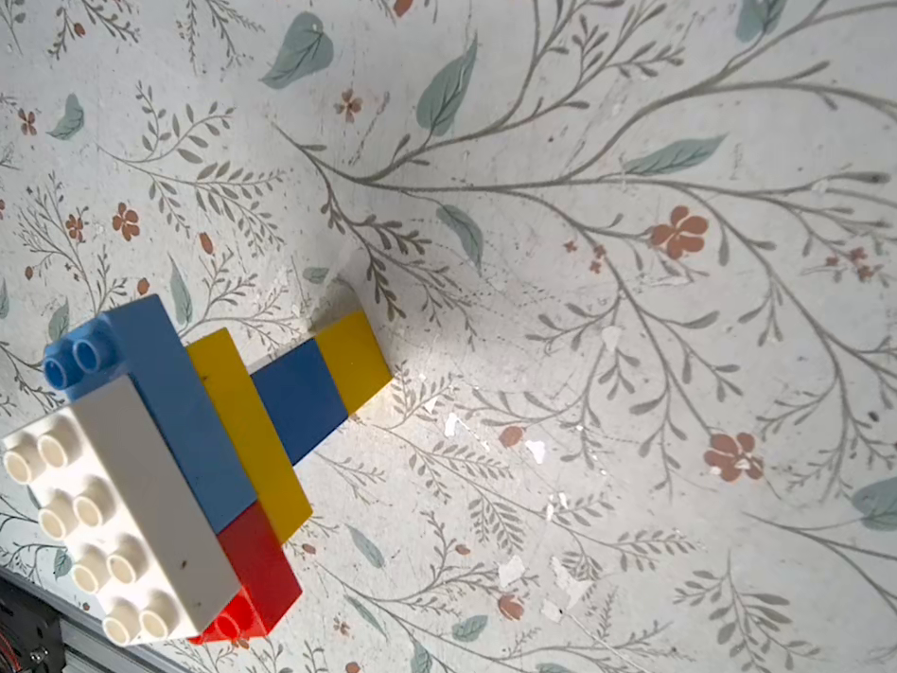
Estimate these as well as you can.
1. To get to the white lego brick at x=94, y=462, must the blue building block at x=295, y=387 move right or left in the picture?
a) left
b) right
a)
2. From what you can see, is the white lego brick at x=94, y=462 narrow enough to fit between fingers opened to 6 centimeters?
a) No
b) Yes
b)
